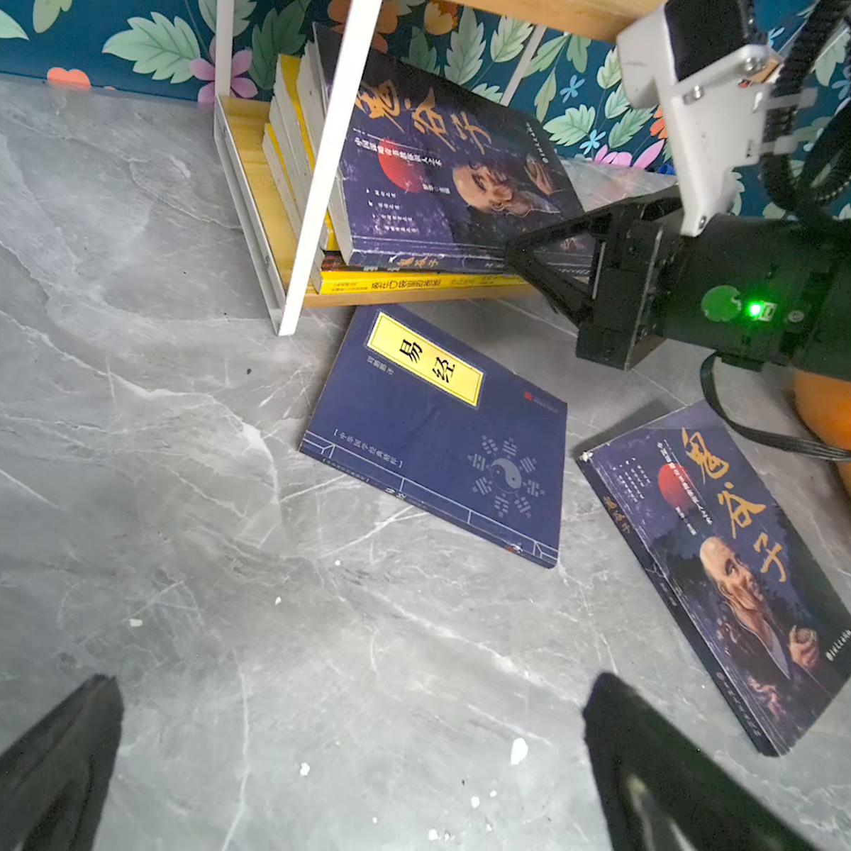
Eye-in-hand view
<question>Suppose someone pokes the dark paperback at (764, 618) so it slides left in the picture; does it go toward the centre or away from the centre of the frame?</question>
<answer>Toward the centre.</answer>
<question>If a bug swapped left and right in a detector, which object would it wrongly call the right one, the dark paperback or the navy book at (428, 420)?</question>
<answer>The navy book.</answer>
